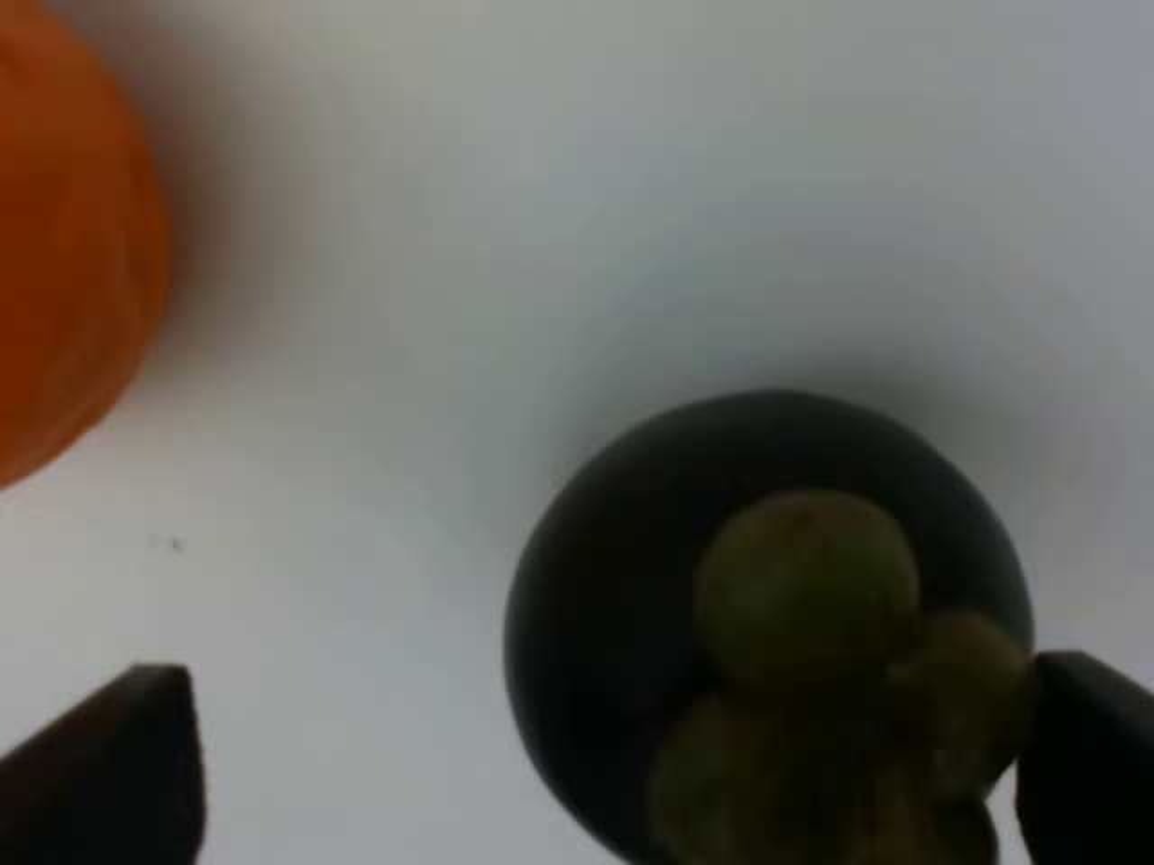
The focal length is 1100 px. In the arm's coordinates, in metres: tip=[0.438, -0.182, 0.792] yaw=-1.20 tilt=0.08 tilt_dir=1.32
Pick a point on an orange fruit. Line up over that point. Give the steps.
Orange fruit: at (64, 273)
Spot straight below the gripper: (604, 669)
Gap right in the picture ≈ -0.058 m
Gap up in the picture ≈ 0.044 m
Picture right, in the arm's axes = (cos(yaw), sin(yaw)) = (cos(-1.20), sin(-1.20)) = (0.362, -0.932)
Picture up, in the arm's axes = (-sin(yaw), cos(yaw)) = (0.932, 0.362)
Move = gap right × picture right + gap up × picture up = -0.058 × (0.362, -0.932) + 0.044 × (0.932, 0.362) = (0.020, 0.070) m
Target = tip + move = (0.438, -0.182) + (0.020, 0.070) = (0.458, -0.112) m
Distance to move = √(0.020² + 0.070²) = 0.073 m
Already lined up (within 0.02 m)? 0.073 ≥ 0.02, so no
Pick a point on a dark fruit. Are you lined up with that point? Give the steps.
Dark fruit: at (778, 633)
Spot straight below the gripper: (604, 669)
Gap right in the picture ≈ 0.018 m
Gap up in the picture ≈ 0.011 m
Picture right, in the arm's axes = (cos(yaw), sin(yaw)) = (cos(-1.20), sin(-1.20)) = (0.362, -0.932)
Picture up, in the arm's axes = (-sin(yaw), cos(yaw)) = (0.932, 0.362)
Move = gap right × picture right + gap up × picture up = 0.018 × (0.362, -0.932) + 0.011 × (0.932, 0.362) = (0.017, -0.013) m
Target = tip + move = (0.438, -0.182) + (0.017, -0.013) = (0.455, -0.195) m
Distance to move = √(0.017² + (-0.013)²) = 0.021 m
Lined up (within 0.02 m)? 0.021 ≥ 0.02, so no
